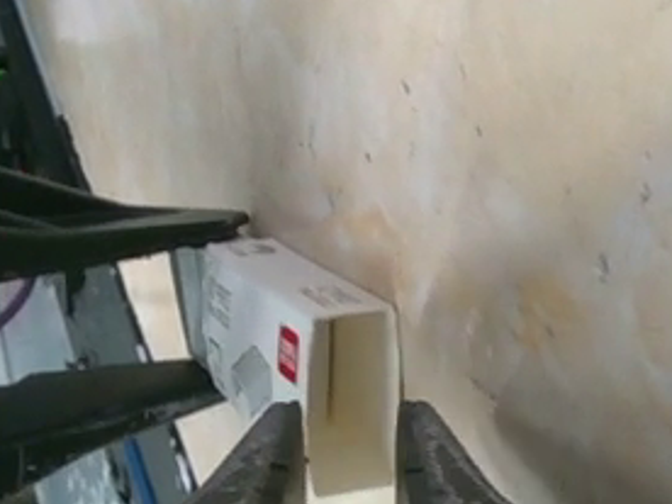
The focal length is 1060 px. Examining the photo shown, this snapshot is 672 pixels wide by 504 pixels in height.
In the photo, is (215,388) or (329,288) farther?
(215,388)

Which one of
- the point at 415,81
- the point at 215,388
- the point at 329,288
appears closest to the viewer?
the point at 415,81

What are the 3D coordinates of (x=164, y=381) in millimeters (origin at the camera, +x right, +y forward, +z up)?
(-36, 225, -27)

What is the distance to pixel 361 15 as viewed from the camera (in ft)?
0.527

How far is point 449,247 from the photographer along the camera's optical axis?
0.487 ft

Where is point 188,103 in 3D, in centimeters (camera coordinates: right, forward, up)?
(-3.6, 26.1, 3.6)

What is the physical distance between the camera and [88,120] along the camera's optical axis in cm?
39.3

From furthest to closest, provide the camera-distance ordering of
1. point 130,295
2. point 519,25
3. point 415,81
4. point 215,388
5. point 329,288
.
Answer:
point 130,295 → point 215,388 → point 329,288 → point 415,81 → point 519,25

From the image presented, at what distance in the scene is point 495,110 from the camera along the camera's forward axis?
0.426 ft

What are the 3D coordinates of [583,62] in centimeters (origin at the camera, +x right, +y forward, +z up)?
(2.6, 11.2, 2.0)

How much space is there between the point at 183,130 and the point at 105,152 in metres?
0.108

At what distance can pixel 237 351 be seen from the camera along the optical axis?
0.196 metres

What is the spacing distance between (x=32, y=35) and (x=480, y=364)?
0.385 meters

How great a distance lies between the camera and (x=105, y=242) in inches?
8.27

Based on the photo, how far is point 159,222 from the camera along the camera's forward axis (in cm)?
21.7

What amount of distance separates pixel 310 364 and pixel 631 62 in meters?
0.075

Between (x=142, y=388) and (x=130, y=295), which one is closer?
(x=142, y=388)

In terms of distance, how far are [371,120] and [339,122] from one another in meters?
0.013

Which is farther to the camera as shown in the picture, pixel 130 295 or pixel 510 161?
pixel 130 295

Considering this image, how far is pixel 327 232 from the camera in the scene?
7.50 inches

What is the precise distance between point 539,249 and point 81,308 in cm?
36.2

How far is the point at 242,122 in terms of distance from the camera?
0.225m
